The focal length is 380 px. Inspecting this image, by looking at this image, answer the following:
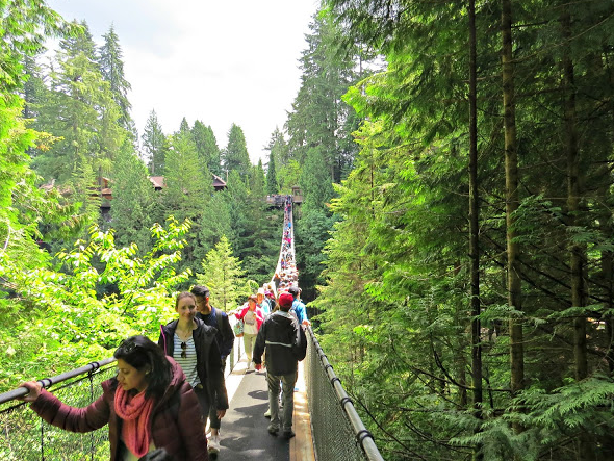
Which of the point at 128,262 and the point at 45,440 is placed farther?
the point at 128,262

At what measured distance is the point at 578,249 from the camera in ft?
8.93

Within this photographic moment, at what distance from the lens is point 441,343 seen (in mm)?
3380

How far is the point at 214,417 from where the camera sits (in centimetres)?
330

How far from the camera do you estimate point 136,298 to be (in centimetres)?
522

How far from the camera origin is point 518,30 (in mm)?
3431

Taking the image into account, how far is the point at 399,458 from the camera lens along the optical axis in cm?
391

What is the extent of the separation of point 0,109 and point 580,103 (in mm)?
7188

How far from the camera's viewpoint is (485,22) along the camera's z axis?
337 cm

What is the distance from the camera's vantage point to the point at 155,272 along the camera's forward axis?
613cm

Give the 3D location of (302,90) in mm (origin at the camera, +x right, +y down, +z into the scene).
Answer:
(-575, -16772, 45130)

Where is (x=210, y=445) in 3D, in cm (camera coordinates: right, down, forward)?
(-85, 189, 333)

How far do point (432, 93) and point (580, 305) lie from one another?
212 centimetres

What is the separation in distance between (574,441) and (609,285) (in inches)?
48.7

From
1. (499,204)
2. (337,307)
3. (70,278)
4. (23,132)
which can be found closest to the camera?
(499,204)

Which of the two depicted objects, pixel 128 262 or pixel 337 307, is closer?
pixel 128 262

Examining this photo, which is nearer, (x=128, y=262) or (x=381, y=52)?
(x=381, y=52)

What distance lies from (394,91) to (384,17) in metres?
0.67

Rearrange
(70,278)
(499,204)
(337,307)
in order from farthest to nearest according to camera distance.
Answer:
(337,307)
(70,278)
(499,204)

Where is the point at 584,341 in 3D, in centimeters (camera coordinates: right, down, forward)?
(199, 80, 275)

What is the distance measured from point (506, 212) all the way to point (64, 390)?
3.87 metres

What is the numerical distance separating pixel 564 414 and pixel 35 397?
2742mm

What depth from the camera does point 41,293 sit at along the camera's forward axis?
487 centimetres
